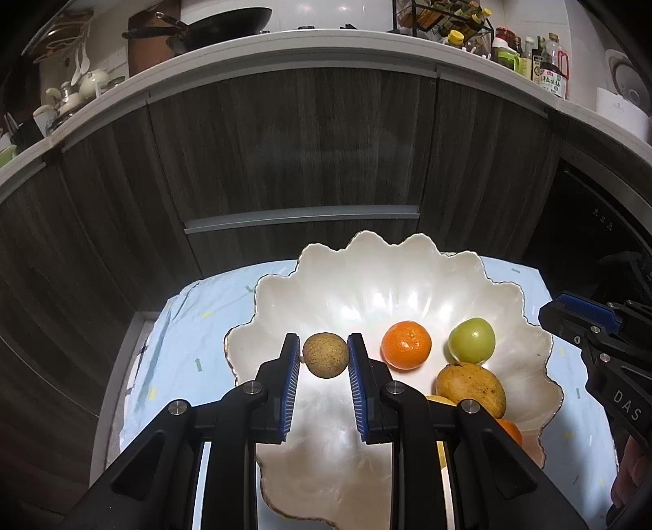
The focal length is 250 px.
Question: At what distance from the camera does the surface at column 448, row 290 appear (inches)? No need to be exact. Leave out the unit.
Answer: 10

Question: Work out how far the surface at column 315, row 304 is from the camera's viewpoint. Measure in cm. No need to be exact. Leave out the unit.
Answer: 25

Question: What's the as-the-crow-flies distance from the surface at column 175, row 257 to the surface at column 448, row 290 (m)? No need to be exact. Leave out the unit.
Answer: 0.66

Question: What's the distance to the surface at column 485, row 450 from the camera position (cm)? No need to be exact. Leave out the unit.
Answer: 4

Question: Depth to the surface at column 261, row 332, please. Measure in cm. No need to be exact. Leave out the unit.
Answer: 20

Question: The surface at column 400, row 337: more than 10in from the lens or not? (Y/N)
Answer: N

